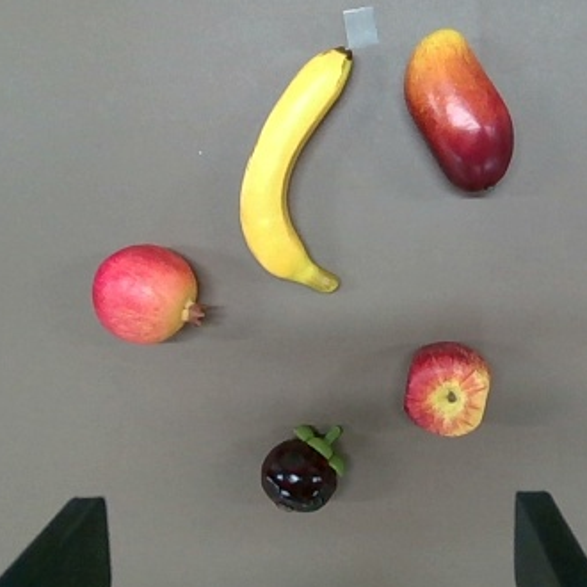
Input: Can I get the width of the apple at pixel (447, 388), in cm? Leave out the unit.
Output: 5.9
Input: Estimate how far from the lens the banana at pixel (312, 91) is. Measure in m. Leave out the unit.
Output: 0.516
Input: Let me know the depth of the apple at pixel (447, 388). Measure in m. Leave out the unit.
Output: 0.506
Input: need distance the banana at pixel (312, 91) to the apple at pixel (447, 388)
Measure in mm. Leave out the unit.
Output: 242
